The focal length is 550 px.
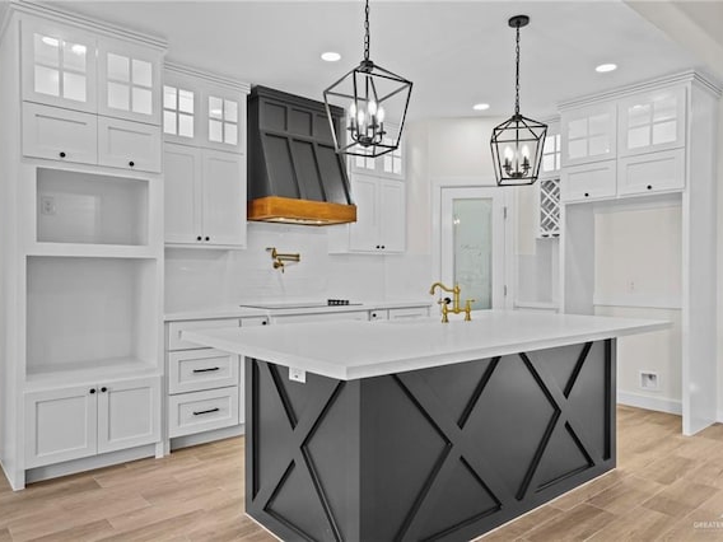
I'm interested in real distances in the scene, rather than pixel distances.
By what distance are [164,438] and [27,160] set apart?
6.45ft

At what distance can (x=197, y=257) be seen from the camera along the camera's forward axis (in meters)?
4.61

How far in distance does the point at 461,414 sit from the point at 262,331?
1.02 meters

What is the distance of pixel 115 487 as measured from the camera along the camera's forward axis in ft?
10.4

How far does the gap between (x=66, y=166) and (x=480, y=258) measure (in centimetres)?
406

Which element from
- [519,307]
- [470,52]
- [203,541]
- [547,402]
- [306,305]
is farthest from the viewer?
[519,307]

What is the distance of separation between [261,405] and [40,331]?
74.9 inches

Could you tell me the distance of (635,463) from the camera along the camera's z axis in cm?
362

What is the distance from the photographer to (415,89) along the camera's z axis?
16.0 ft

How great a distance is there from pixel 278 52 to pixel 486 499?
3204mm

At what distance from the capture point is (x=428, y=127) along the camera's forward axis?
19.4 ft

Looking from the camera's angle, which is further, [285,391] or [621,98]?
[621,98]

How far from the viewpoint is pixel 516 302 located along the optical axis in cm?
587

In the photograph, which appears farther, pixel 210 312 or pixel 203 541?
pixel 210 312

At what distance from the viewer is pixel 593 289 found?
212 inches

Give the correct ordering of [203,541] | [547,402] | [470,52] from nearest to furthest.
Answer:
[203,541] → [547,402] → [470,52]

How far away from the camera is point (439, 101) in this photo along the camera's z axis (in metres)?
5.20

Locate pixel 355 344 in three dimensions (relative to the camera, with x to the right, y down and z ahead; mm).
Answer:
(-24, 302, 2289)

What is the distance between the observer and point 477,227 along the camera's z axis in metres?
5.97

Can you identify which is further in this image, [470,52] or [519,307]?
[519,307]

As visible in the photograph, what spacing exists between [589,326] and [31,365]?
3.46m

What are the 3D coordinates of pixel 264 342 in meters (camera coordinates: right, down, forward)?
(-0.40, 0.30, 2.29)

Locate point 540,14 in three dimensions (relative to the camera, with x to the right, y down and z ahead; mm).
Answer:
(1106, -1586, 3437)
